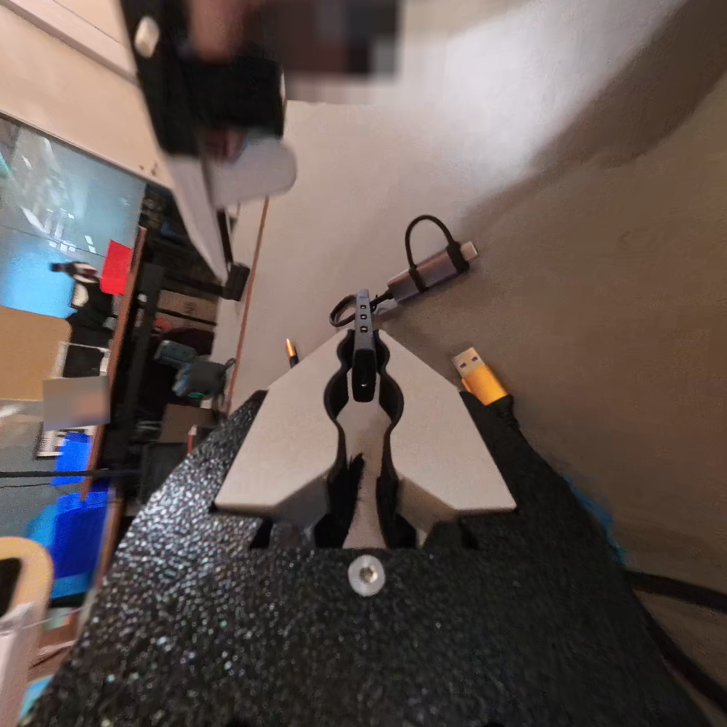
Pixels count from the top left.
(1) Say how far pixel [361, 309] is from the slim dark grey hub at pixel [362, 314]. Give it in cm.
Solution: 0.6 cm
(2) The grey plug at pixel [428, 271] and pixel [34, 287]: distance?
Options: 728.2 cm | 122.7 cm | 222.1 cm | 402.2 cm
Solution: 402.2 cm
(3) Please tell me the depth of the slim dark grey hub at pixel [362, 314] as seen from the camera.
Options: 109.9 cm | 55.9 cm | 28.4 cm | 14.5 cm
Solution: 14.5 cm
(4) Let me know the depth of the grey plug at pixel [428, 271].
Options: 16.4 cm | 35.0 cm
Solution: 16.4 cm
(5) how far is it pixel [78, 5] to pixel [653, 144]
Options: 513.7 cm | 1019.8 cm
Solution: 513.7 cm
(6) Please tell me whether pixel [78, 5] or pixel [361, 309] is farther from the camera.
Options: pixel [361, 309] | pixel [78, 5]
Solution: pixel [78, 5]
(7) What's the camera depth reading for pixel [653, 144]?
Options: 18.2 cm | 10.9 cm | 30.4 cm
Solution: 10.9 cm
